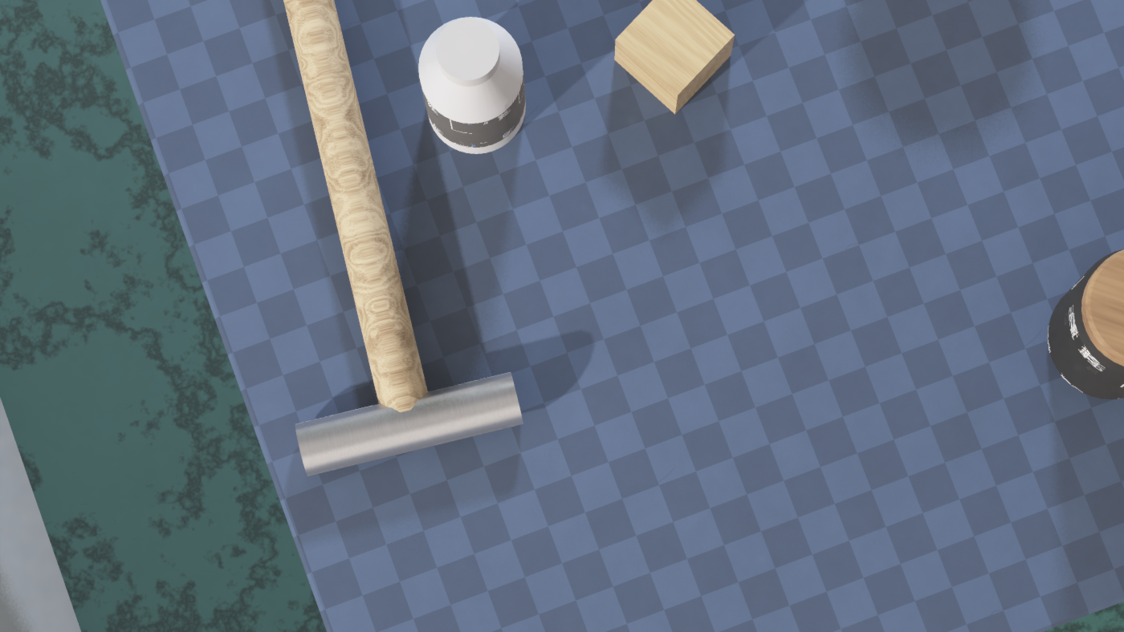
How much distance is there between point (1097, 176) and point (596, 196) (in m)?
0.25

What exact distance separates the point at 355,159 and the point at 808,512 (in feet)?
0.94

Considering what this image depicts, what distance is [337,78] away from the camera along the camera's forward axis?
1.50 meters

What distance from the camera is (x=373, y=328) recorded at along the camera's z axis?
1480 mm

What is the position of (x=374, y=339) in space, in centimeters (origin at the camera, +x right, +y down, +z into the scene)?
(-9.3, 1.2, 147.9)

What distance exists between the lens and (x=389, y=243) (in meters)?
1.49

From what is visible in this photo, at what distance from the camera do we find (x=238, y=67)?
1526 millimetres

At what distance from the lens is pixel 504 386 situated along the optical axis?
1473 millimetres

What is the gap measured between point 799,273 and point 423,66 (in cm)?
22.2

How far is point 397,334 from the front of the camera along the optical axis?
4.851 ft

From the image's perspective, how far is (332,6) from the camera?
151.1cm

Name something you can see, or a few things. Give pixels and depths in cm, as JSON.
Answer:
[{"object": "bottle", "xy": [473, 84], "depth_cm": 141.4}, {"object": "hammer", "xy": [375, 282], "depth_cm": 148.2}]

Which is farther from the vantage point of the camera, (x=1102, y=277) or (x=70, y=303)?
(x=70, y=303)

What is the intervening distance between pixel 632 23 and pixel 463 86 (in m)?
0.11

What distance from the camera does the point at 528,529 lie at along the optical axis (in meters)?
1.49

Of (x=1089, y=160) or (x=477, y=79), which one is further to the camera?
(x=1089, y=160)

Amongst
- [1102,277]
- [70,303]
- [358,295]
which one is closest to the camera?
[1102,277]

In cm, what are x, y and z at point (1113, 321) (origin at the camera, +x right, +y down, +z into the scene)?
(25.7, 0.2, 139.3)
